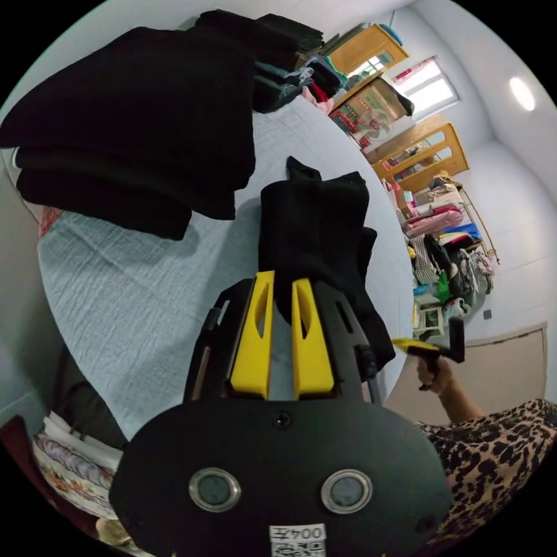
Q: is point (411, 163) closer than 1 metre to the camera
Return a boolean.
A: false
Q: I want to know how far point (407, 368) is from the camera. (in metres) Roughly is fine.
A: 2.0 metres
Q: Please tell me the depth of point (417, 277) as seen from the camera. (in metres) Roughly is fine.
A: 1.7 metres
Q: So which is further, point (216, 222) or point (314, 168)?
A: point (314, 168)
Q: Find the depth of point (423, 310). (in metres) Roughly is fine.
A: 1.9 metres
Q: How far is point (334, 119) from me, looking through this camera? (in metres) Roughly is fine.
A: 2.3 metres
